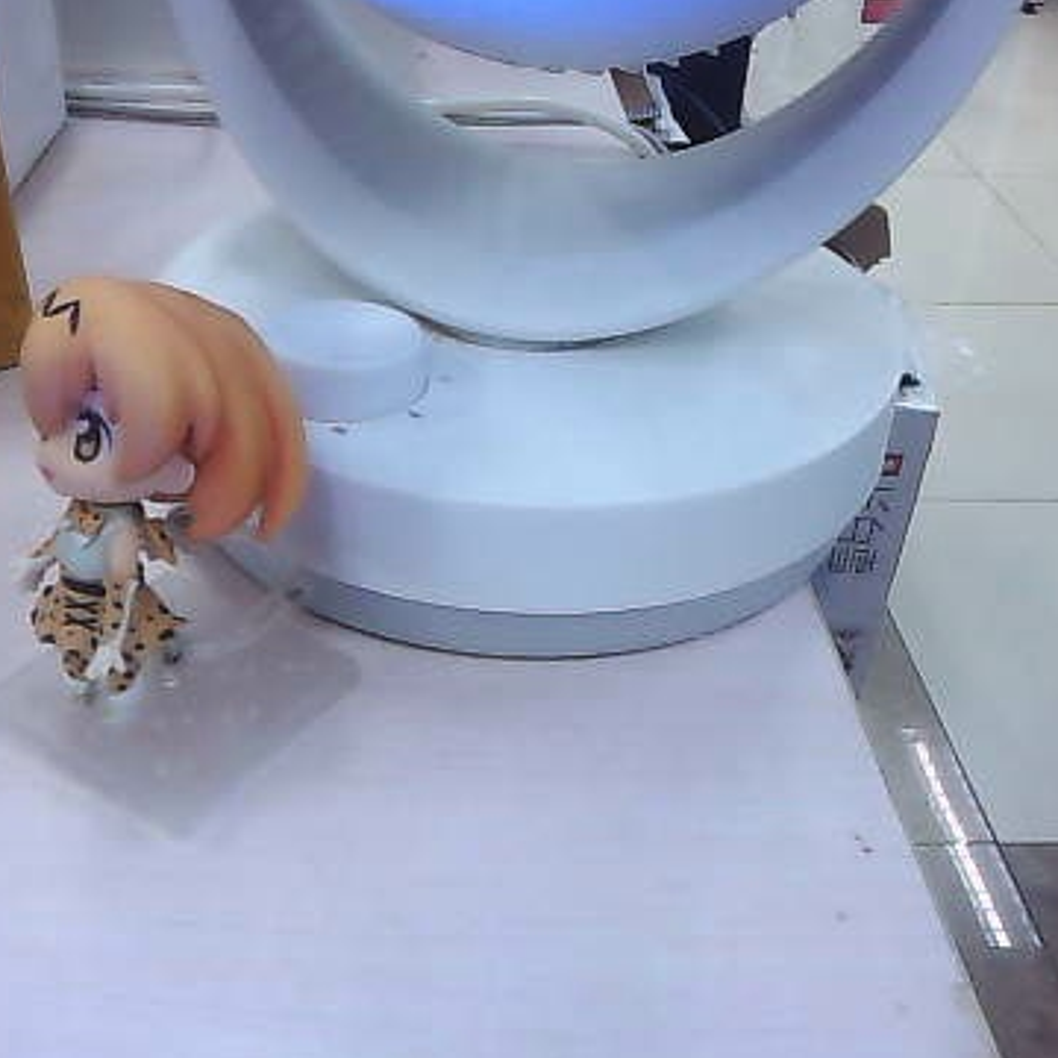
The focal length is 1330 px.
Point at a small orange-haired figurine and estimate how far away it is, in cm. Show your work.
Position in the image: (157, 398)
Endpoints: (50, 487), (302, 476)
Span in pixels = sqrt((302 - 50)**2 + (487 - 476)**2) = 252 px
True span ~ 4.9 cm
Distance from the camera = focal length * true span / span in pixels = 1330 * 4.9 / 252 = 25.9 cm
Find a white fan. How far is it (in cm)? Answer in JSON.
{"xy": [592, 386], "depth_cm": 32.7}
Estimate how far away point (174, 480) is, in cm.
26.0
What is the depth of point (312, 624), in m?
0.329
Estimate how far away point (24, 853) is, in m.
0.268
